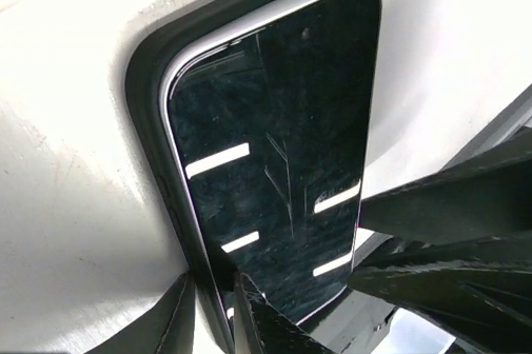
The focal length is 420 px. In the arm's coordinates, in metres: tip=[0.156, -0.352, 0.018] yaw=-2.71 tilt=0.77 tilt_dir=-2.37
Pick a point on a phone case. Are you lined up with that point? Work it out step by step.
Phone case: at (146, 101)
Going straight down, the gripper lands at: (212, 281)
Gap right in the picture: about -0.021 m
Gap up in the picture: about 0.071 m
Picture right, in the arm's axes = (cos(yaw), sin(yaw)) = (cos(-2.71), sin(-2.71)) = (-0.908, -0.418)
Picture up, in the arm's axes = (-sin(yaw), cos(yaw)) = (0.418, -0.908)
Move = gap right * picture right + gap up * picture up = -0.021 * (-0.908, -0.418) + 0.071 * (0.418, -0.908) = (0.049, -0.056) m
Target = tip + move = (0.156, -0.352) + (0.049, -0.056) = (0.205, -0.408) m
Distance to move = sqrt(0.049^2 + (-0.056)^2) = 0.074 m
Lined up (within 0.02 m)? 0.074 >= 0.02, so no
